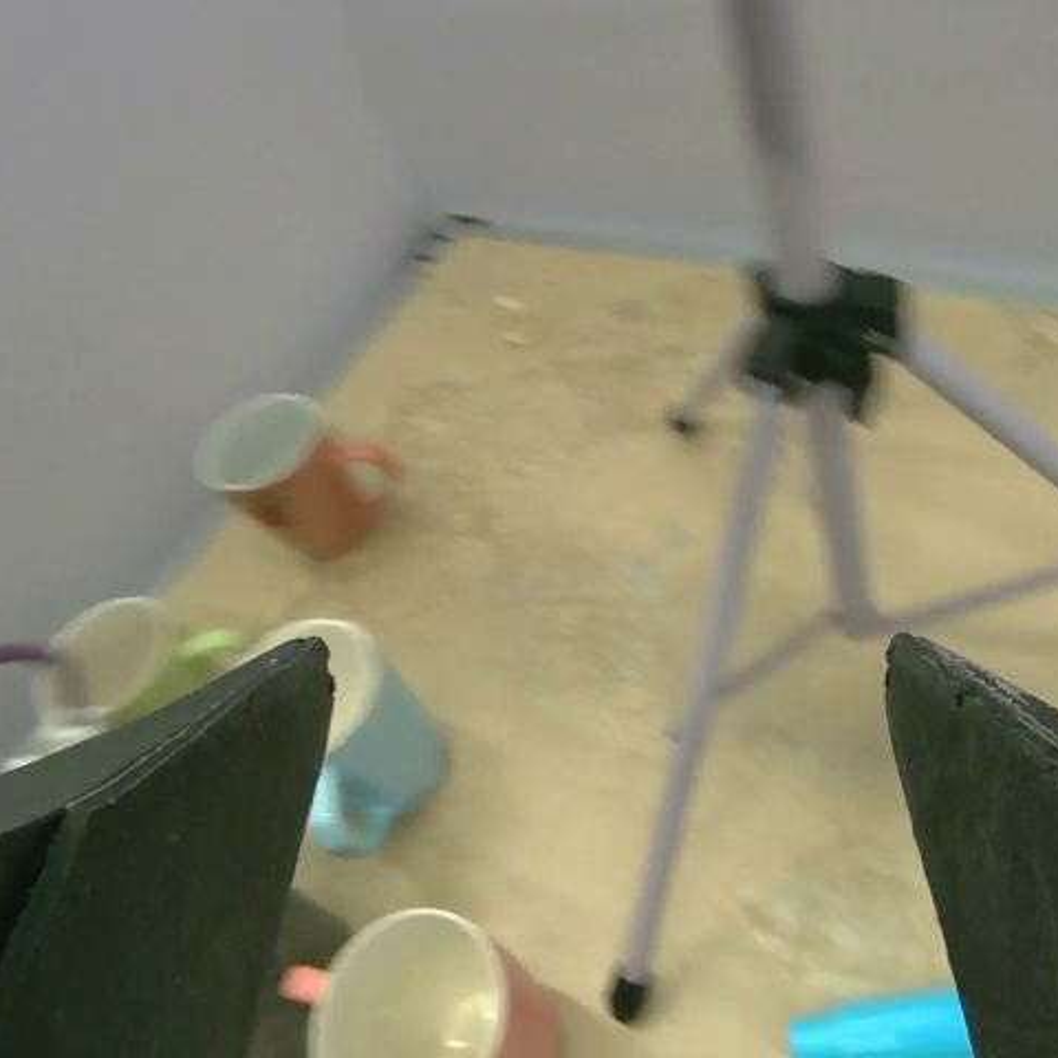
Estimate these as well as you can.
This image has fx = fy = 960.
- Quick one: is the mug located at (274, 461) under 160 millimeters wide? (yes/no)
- yes
